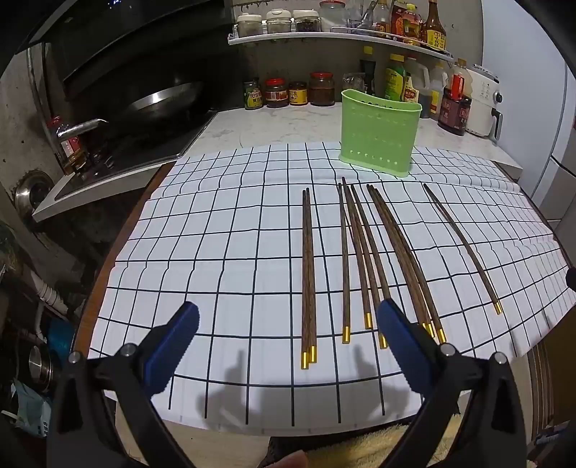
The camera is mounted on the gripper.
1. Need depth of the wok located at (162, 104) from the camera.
49.0 centimetres
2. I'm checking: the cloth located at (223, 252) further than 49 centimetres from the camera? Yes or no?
No
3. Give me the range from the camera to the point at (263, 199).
33.1 centimetres
